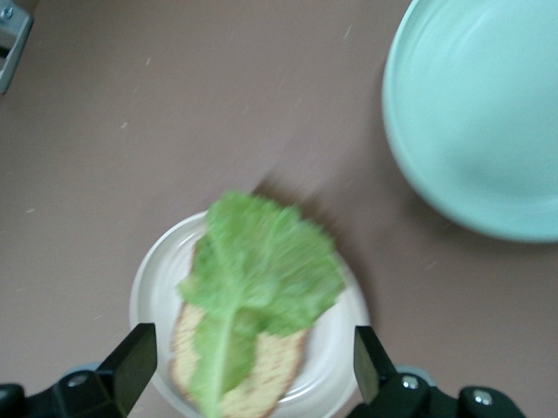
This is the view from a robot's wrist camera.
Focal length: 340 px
(1) Which way is the plate at <342, 344> from the hand, and how far along each of the hand's axes (centimeters)?
Solution: 6.1 to the right / 6.0 down / 9.9 forward
(2) In the wrist camera's image, what's the vertical gap between the lettuce at <262, 277> and the gripper's pointing direction (centimeters)?
Solution: 0.2 up
(3) my fingertips and the bread at <262, 383>, less than 10 cm apart? (Y/N)
Solution: N
(4) Checking: how far is the lettuce at <262, 277> from my camera right now (centimeters)?
Solution: 24.5
